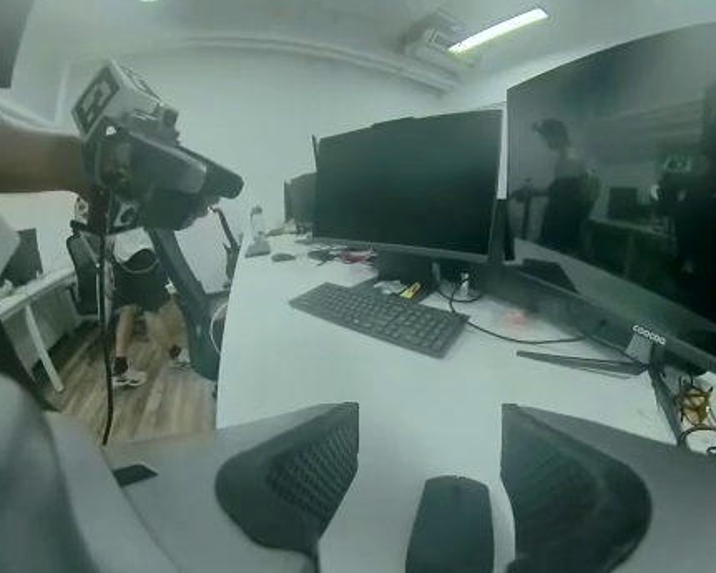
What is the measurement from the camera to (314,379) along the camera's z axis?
1.232ft

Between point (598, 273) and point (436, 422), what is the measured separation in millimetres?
292

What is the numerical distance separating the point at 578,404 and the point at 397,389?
0.246m

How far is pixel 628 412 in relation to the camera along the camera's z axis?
177 mm

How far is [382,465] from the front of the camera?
8.89 inches

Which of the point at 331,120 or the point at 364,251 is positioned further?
the point at 331,120

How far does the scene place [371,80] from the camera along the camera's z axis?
2.950 m

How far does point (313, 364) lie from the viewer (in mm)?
411

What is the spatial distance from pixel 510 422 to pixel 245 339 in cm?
51.4

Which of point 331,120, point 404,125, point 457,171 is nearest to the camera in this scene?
point 457,171

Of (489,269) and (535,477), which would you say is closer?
(535,477)

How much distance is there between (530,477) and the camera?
0.070m

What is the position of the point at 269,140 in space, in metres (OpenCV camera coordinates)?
(-1.120, -1.705, 2.805)

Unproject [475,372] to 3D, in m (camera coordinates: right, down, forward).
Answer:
(0.169, 0.131, 0.332)

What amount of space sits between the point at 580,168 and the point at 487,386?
335 millimetres

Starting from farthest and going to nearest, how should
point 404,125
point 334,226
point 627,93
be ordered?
point 334,226
point 404,125
point 627,93

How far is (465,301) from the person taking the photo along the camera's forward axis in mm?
566

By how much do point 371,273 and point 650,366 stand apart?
31.01 inches

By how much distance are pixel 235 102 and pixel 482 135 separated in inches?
129.29

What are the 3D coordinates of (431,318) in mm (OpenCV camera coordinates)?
(139, 62, 466)

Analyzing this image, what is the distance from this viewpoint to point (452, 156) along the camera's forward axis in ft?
1.529

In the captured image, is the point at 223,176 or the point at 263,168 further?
the point at 263,168

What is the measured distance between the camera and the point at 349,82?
2876 mm
